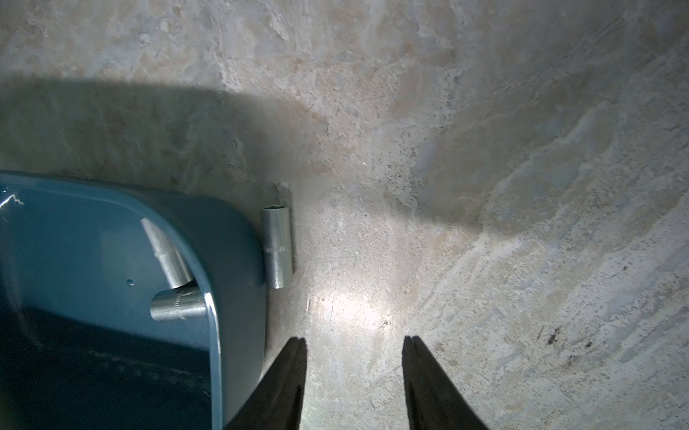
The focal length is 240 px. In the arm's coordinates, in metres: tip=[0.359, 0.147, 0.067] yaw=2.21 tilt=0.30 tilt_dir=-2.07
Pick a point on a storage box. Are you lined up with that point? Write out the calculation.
Storage box: at (238, 238)
Spot straight below the gripper: (361, 278)
Error right in the picture ≈ -0.066 m
Error up in the picture ≈ 0.029 m
Picture right, in the arm's axes = (cos(yaw), sin(yaw)) = (cos(2.21), sin(2.21)) = (-0.597, 0.803)
Picture up, in the arm's axes = (-sin(yaw), cos(yaw)) = (-0.803, -0.597)
Move = error right · picture right + error up · picture up = -0.066 · (-0.597, 0.803) + 0.029 · (-0.803, -0.597) = (0.016, -0.070) m
Goal = tip + move = (0.359, 0.147) + (0.016, -0.070) = (0.375, 0.077) m
Distance to move = √(0.016² + (-0.070)²) = 0.072 m
Lined up (within 0.02 m)? 0.072 ≥ 0.02, so no
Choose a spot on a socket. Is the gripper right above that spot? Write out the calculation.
Socket: at (276, 247)
Spot straight below the gripper: (361, 278)
Error right in the picture ≈ -0.050 m
Error up in the picture ≈ 0.021 m
Picture right, in the arm's axes = (cos(yaw), sin(yaw)) = (cos(2.21), sin(2.21)) = (-0.597, 0.803)
Picture up, in the arm's axes = (-sin(yaw), cos(yaw)) = (-0.803, -0.597)
Move = error right · picture right + error up · picture up = -0.050 · (-0.597, 0.803) + 0.021 · (-0.803, -0.597) = (0.013, -0.053) m
Goal = tip + move = (0.359, 0.147) + (0.013, -0.053) = (0.372, 0.094) m
Distance to move = √(0.013² + (-0.053)²) = 0.055 m
Lined up (within 0.02 m)? 0.055 ≥ 0.02, so no
